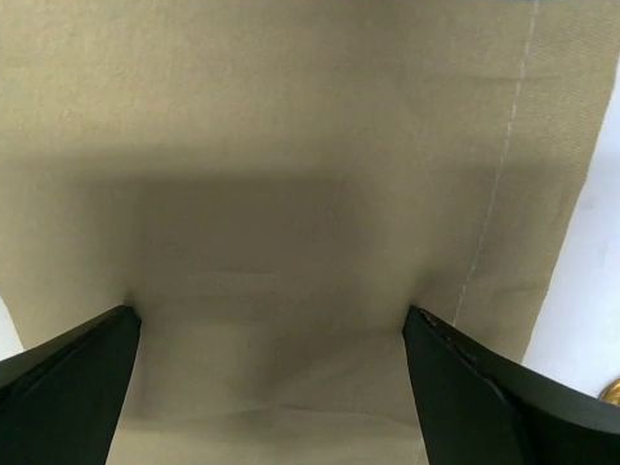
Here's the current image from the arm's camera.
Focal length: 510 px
The picture puts pixel x=454, y=68 at a depth of 11.7 cm.
From the lens, pixel x=218, y=390 is about 16.0 cm away.
Between pixel x=333, y=403 and pixel x=588, y=330, the distance is 8.1 cm.
Taking depth into account, pixel x=339, y=448 and pixel x=218, y=390 are 4.9 cm apart.
The distance separating pixel x=219, y=394 and pixel x=19, y=347 is roughly 6.4 cm.
The picture puts pixel x=588, y=330 at a depth of 15.3 cm.
Pixel x=219, y=394 lies at roughly 16.0 cm from the camera.
